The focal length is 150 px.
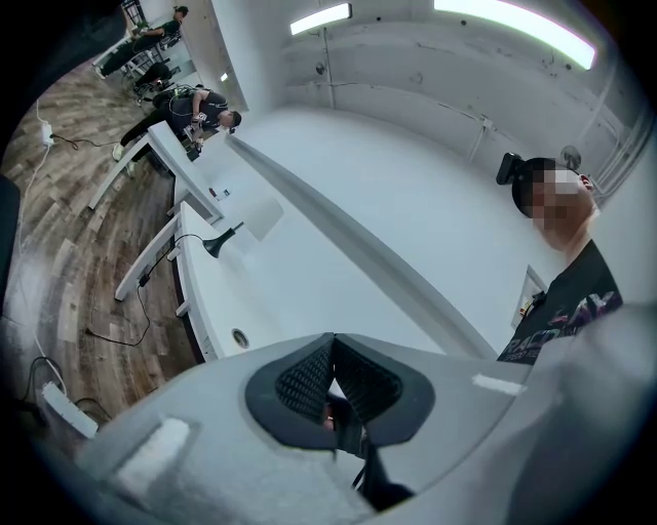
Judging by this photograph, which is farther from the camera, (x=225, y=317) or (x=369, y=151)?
(x=369, y=151)

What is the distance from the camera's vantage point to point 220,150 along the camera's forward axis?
7.099ft

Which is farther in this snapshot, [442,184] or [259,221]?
[442,184]

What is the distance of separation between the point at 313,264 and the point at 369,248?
379 millimetres

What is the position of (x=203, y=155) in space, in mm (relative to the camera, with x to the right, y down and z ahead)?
(-2513, -2050, 2226)

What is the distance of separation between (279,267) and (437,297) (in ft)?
3.193

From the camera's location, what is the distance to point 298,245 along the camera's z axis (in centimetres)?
107.8

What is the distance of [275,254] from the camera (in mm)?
1064

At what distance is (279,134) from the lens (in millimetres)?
1695

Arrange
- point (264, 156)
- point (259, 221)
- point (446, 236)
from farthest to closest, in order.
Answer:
point (264, 156) → point (446, 236) → point (259, 221)

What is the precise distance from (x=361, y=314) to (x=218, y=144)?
397.7 centimetres

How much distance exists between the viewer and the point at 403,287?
87.4 cm

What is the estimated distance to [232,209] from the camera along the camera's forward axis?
1.341 metres

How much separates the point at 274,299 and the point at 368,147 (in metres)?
1.588

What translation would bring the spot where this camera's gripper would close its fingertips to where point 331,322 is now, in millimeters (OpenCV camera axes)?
(-6, 308, 726)

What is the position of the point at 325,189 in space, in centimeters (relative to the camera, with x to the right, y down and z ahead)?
(-3.4, -50.2, 106.7)

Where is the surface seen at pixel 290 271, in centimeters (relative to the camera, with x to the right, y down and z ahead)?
(-26.7, 8.4, 99.9)

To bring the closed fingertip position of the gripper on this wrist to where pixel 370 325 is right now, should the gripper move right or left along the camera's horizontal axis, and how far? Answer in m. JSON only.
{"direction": "right", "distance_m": 0.209}

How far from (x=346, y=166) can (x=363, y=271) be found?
0.879 meters

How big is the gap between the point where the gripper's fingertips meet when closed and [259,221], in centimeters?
60.2

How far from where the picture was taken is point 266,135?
5.748 feet

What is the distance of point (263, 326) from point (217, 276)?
0.865 ft

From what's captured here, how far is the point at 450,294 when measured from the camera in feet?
2.191

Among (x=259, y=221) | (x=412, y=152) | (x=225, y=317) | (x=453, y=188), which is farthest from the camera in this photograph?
(x=412, y=152)

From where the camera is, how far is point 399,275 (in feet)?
2.970

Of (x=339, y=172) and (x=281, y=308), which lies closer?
(x=281, y=308)

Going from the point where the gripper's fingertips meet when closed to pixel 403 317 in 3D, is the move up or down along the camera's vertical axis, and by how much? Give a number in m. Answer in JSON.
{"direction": "down", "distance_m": 0.280}
